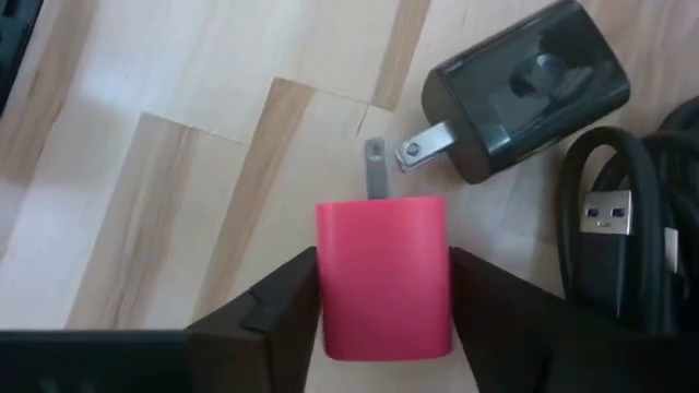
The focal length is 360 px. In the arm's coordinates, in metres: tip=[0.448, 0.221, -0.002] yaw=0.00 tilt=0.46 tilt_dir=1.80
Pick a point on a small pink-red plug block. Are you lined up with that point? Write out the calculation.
Small pink-red plug block: at (381, 277)
Spot straight below the gripper: (384, 258)
Error right in the image ≈ 0.000 m
Error up in the image ≈ -0.003 m
Image right, in the arm's axes = (cos(yaw), sin(yaw)) = (cos(0.00), sin(0.00)) = (1.000, 0.000)
Image up, in the arm's axes = (-sin(yaw), cos(yaw)) = (0.000, 1.000)
Move = error right × image right + error up × image up = 0.000 × (1.000, 0.000) + (-0.003) × (0.000, 1.000) = (0.000, -0.003) m
New position = tip + move = (0.448, 0.221) + (0.000, -0.003) = (0.448, 0.218) m
Distance to move = √(0.000² + (-0.003)²) = 0.003 m
Lined up (within 0.02 m)? 0.003 < 0.02, so yes
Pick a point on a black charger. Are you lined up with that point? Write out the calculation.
Black charger: at (524, 93)
Spot straight below the gripper: (384, 258)
Error right in the image ≈ 0.034 m
Error up in the image ≈ 0.041 m
Image right, in the arm's axes = (cos(yaw), sin(yaw)) = (cos(0.00), sin(0.00)) = (1.000, 0.000)
Image up, in the arm's axes = (-sin(yaw), cos(yaw)) = (0.000, 1.000)
Move = error right × image right + error up × image up = 0.034 × (1.000, 0.000) + 0.041 × (0.000, 1.000) = (0.034, 0.041) m
New position = tip + move = (0.448, 0.221) + (0.034, 0.041) = (0.482, 0.262) m
Distance to move = √(0.034² + 0.041²) = 0.053 m
Lined up (within 0.02 m)? 0.053 ≥ 0.02, so no
